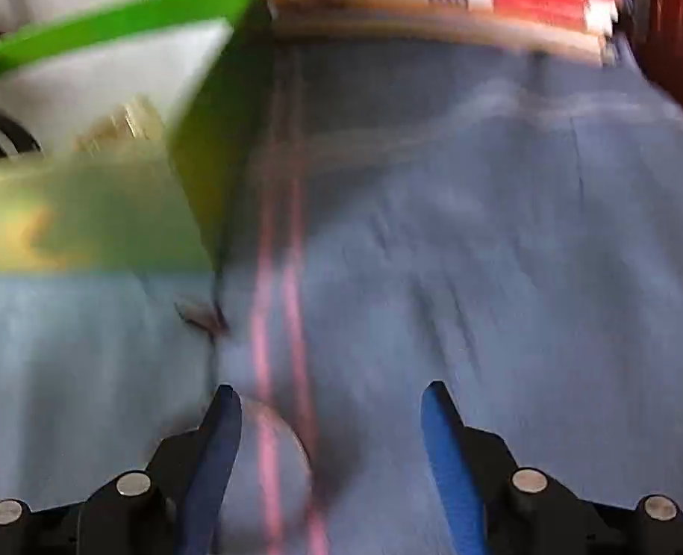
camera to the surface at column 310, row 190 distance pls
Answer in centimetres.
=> The depth is 23 centimetres.
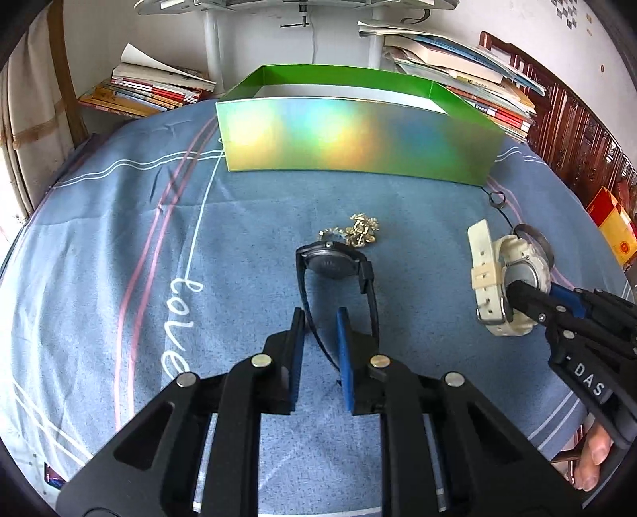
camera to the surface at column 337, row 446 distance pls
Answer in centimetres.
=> The depth is 9 centimetres.
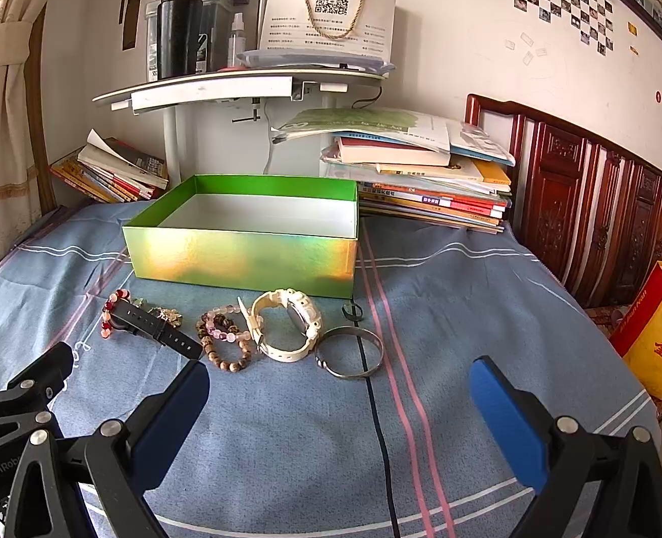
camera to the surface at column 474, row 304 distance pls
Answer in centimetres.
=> The depth is 33 centimetres.
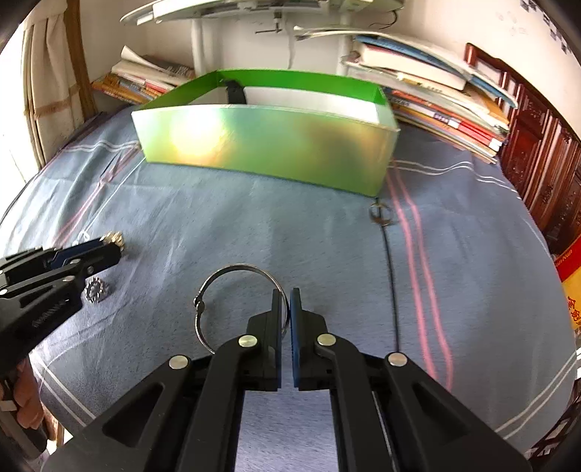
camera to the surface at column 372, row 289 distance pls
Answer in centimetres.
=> The depth is 15 centimetres.
